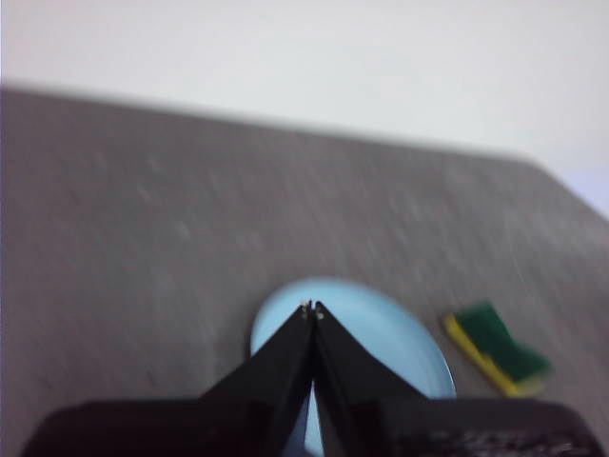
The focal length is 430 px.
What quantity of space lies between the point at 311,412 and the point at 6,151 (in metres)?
0.455

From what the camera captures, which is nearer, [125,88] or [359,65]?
[125,88]

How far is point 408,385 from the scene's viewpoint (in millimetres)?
82

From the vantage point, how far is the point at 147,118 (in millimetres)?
673

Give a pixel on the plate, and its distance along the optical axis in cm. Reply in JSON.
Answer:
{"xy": [381, 334], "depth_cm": 46.3}

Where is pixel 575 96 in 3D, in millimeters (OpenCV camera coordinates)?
(618, -312, 1019)

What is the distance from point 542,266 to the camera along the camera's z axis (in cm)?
71.2

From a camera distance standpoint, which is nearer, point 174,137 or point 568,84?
point 174,137

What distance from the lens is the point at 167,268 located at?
17.67 inches

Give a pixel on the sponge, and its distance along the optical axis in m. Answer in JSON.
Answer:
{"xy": [497, 347], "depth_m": 0.484}

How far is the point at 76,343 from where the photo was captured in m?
0.355

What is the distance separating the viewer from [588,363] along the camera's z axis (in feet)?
1.819

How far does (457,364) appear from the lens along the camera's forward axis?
478 mm

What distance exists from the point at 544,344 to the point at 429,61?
0.553 meters

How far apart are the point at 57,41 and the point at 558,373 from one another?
2.607 ft

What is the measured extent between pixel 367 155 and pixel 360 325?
445mm

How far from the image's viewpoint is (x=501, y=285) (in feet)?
2.065

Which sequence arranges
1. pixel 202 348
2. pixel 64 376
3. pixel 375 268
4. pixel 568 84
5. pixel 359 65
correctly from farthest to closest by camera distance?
pixel 568 84 > pixel 359 65 > pixel 375 268 > pixel 202 348 > pixel 64 376

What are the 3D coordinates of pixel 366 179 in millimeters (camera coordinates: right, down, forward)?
(96, -87, 753)
